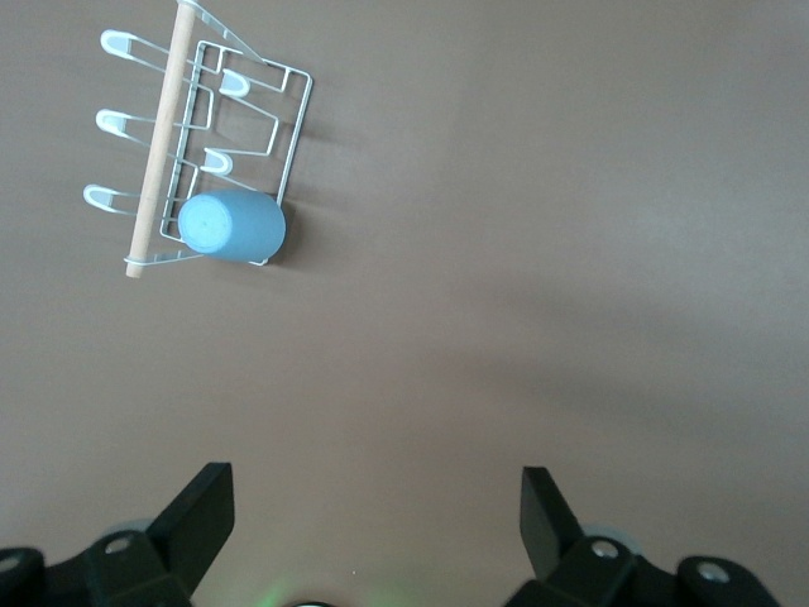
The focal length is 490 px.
Edge to edge, how wide is the cup? [m] Round it. Return JSON.
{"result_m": 0.07}

what is distance of the cup to the camera
[m] Round it. Return JSON.
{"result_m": 0.44}

